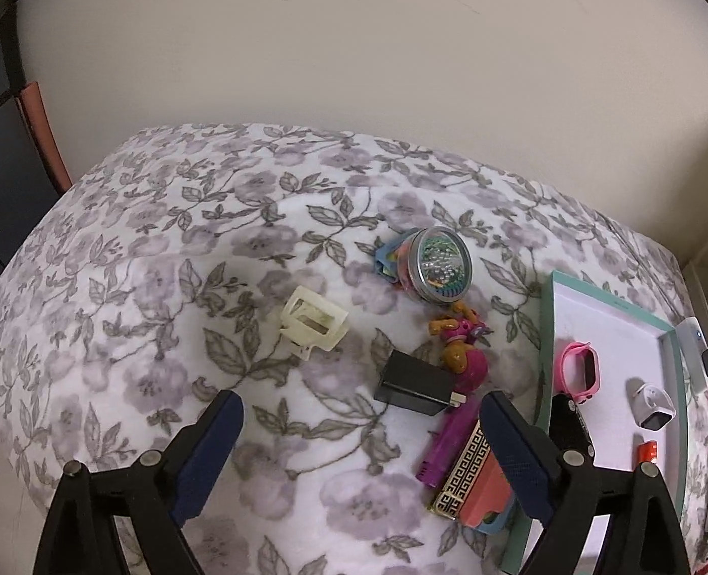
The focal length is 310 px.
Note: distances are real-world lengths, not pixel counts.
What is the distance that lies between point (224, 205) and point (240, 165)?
0.099 meters

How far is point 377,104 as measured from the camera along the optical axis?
44.2 centimetres

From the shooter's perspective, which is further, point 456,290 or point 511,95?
point 511,95

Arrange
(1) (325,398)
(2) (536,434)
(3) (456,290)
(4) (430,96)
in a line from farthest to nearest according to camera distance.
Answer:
(4) (430,96)
(3) (456,290)
(1) (325,398)
(2) (536,434)

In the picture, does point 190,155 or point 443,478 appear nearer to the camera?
point 443,478

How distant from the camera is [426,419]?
221 mm

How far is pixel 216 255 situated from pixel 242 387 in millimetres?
156

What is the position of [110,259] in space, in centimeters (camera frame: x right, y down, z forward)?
(-32.3, -4.4, 31.6)

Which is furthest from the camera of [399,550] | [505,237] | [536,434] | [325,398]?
[505,237]

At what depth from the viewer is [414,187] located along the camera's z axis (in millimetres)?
393

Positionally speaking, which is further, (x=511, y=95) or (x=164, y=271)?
(x=511, y=95)

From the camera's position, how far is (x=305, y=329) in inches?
9.54

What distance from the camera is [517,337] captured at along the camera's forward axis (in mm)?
265

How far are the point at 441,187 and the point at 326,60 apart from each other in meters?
0.287

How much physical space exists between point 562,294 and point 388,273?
200 mm

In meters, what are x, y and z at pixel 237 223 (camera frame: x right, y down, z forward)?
(-0.139, -0.078, 0.348)

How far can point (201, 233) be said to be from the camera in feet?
1.114

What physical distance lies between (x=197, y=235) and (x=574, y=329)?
441mm

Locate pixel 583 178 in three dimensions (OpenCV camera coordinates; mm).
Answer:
(383, -192, 394)

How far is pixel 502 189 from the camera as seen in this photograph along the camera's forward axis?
40.4cm

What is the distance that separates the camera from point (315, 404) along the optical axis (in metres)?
0.228

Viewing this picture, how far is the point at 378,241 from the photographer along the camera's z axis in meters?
0.332

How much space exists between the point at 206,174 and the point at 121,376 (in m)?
0.321
